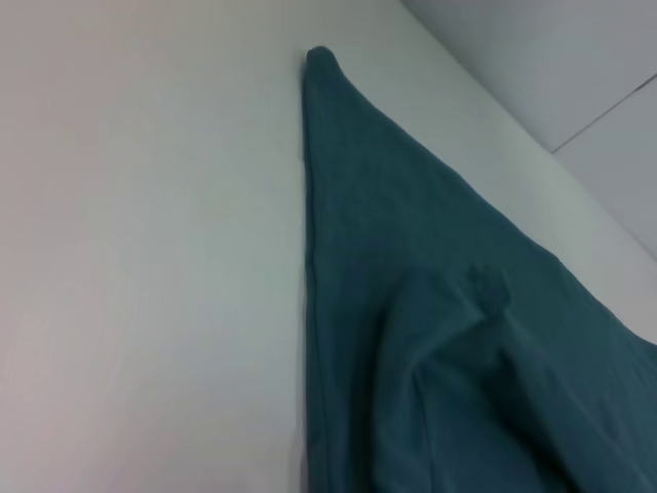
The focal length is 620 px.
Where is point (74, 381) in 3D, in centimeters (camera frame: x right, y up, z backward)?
(-7.0, -3.7, -17.8)

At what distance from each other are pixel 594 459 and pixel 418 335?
0.495 ft

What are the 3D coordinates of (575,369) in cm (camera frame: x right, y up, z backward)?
(19.3, -9.0, -47.9)

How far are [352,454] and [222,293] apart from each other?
0.258 feet

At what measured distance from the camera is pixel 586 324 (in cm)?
56.8

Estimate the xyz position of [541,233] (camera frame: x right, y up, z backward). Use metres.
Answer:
(0.227, 0.018, -0.649)

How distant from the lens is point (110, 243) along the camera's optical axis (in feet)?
0.716

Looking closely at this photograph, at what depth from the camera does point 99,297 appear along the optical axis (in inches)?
7.92

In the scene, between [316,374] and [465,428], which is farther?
[465,428]

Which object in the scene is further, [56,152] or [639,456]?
[639,456]

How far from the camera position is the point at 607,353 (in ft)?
1.835

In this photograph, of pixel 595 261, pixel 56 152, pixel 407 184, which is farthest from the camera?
pixel 595 261

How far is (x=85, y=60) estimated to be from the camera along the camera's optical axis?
0.271m

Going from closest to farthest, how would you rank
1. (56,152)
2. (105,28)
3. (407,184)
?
(56,152) → (105,28) → (407,184)

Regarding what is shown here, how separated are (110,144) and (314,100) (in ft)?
0.647

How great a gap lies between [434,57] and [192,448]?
0.682 metres

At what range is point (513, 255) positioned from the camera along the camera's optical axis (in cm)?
53.7

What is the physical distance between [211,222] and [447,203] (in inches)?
10.40

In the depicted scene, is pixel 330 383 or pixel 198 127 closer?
pixel 330 383

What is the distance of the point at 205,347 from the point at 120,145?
0.093 m

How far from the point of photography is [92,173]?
233 millimetres

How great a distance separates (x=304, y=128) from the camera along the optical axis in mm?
394

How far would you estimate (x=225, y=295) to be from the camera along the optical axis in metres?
0.246
